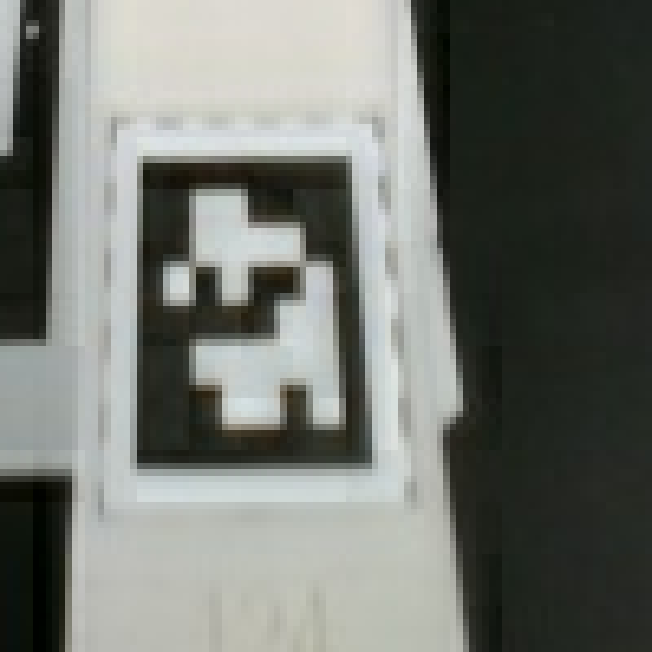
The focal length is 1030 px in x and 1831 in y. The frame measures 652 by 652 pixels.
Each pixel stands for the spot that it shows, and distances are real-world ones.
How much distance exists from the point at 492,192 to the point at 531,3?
23mm

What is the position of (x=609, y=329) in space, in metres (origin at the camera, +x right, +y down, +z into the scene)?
(0.035, 0.000, 0.133)

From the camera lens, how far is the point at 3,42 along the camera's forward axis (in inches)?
5.57

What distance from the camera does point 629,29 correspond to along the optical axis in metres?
0.152

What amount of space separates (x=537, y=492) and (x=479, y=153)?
0.030m

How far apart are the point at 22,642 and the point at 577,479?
0.211 feet

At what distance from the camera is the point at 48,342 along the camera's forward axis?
12.4 cm

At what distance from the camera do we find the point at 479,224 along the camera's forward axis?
0.449 ft

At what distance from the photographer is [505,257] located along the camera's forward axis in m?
0.135

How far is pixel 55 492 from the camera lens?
0.117m

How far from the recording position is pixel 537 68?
0.148 m

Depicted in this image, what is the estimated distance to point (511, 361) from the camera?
130 mm

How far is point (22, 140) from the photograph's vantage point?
5.32 inches

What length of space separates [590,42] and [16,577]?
0.090m

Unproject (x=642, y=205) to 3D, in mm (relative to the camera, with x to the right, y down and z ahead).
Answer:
(41, -9, 141)

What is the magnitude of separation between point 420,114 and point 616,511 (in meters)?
0.040

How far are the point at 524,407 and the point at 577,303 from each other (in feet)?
0.040

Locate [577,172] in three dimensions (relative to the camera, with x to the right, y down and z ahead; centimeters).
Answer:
(3.3, -1.1, 14.2)
